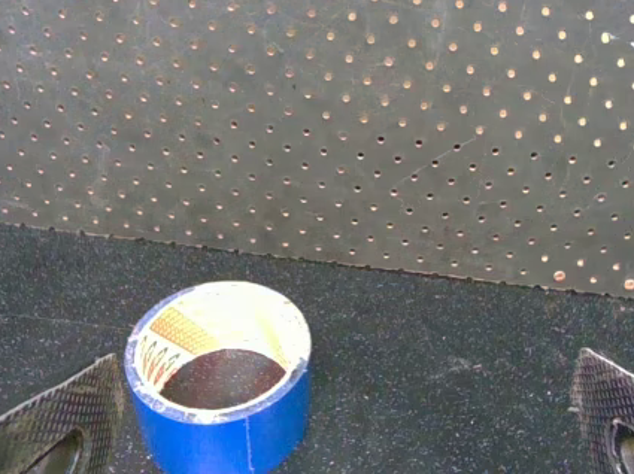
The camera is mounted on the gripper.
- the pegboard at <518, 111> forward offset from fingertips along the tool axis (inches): 9.3
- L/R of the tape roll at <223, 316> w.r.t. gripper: left
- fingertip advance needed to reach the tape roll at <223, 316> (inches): 5.7
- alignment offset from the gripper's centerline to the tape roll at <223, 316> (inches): 3.0 left / 4.5 down
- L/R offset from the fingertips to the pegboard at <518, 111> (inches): 4.2 right
